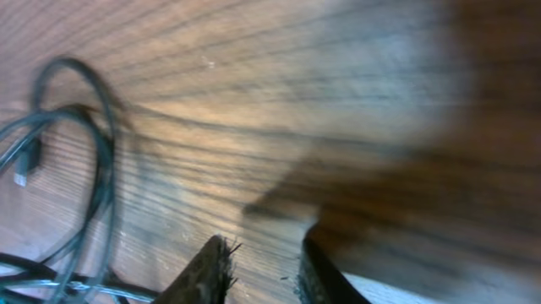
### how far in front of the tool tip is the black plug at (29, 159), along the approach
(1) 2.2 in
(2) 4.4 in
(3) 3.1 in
(2) 4.4 in

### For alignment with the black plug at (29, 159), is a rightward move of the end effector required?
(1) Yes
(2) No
(2) No

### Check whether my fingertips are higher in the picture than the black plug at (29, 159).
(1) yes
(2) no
(2) no

